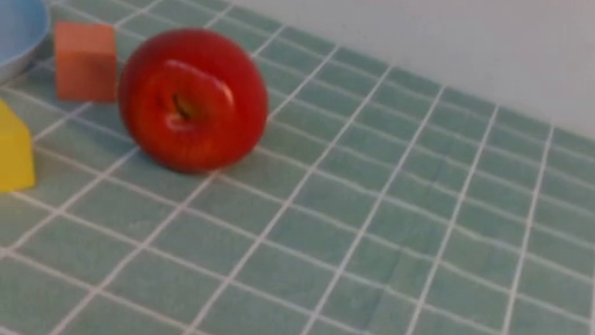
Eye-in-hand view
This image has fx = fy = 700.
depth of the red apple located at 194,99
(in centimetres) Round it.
39 centimetres

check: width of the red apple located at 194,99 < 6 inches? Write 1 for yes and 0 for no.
1

